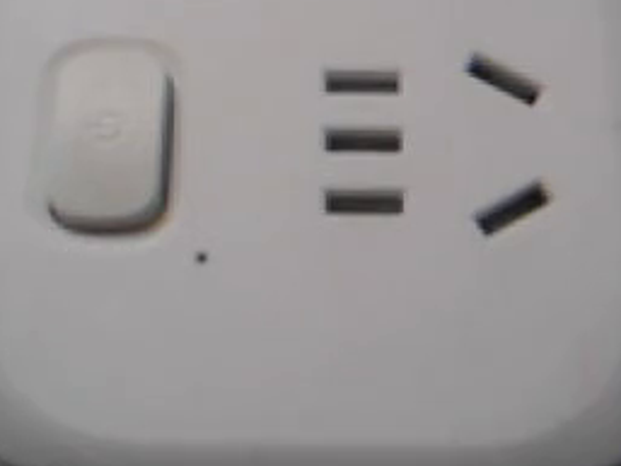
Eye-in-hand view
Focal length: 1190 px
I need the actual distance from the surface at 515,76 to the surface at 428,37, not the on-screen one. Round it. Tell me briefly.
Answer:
Close to 1 centimetre.
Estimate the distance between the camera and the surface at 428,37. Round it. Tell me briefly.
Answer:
Its depth is about 11 centimetres.
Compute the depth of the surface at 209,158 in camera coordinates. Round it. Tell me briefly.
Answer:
Around 11 centimetres.
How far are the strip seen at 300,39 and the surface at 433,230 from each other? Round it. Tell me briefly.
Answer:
My estimate is 2 centimetres.
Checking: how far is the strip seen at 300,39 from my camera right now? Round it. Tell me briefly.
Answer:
Estimated at 11 centimetres.
